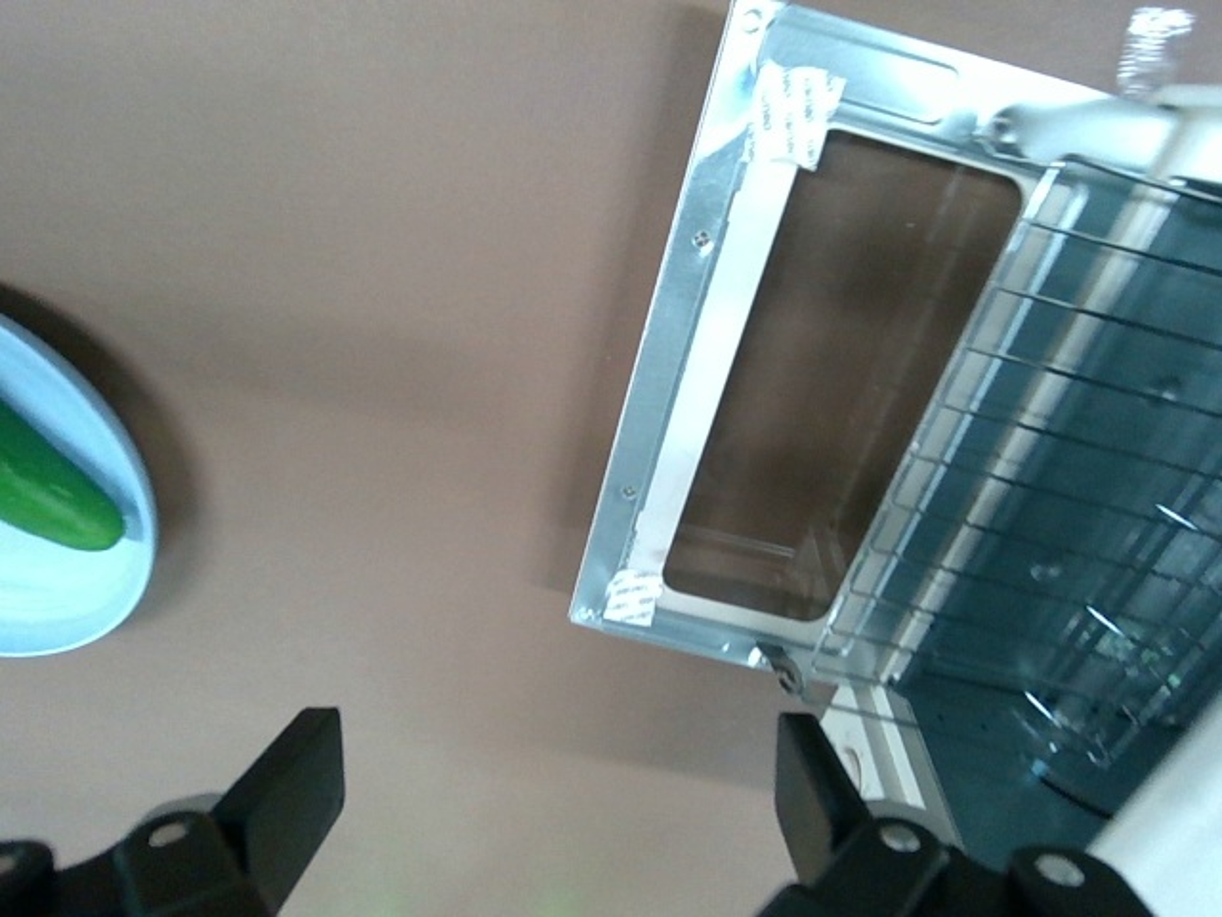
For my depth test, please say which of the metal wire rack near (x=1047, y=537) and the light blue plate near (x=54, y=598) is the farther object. The light blue plate
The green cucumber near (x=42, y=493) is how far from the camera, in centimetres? 35.9 cm
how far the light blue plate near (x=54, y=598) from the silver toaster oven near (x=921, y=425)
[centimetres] 47.8 cm
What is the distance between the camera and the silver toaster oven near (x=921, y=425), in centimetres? 32.7 cm
